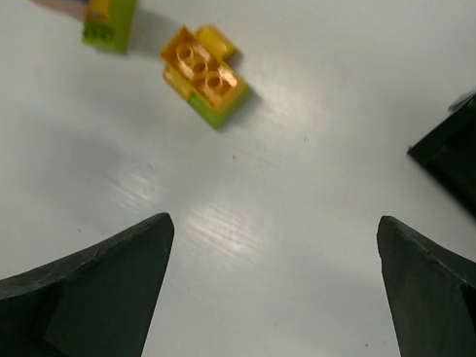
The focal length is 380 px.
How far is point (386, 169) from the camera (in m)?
0.308
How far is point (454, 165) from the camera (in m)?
0.261
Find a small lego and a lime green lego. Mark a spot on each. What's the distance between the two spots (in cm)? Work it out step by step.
Small lego: pixel (196, 71), depth ~ 29.2 cm
Lime green lego: pixel (100, 34), depth ~ 31.6 cm
Difference in the image plane ~ 9.4 cm
Depth difference = 31.6 - 29.2 = 2.4 cm
Total distance = sqrt(difference in the image plane**2 + depth difference**2) = sqrt(9.4**2 + 2.4**2) = 9.7 cm
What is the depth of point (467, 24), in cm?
29.6
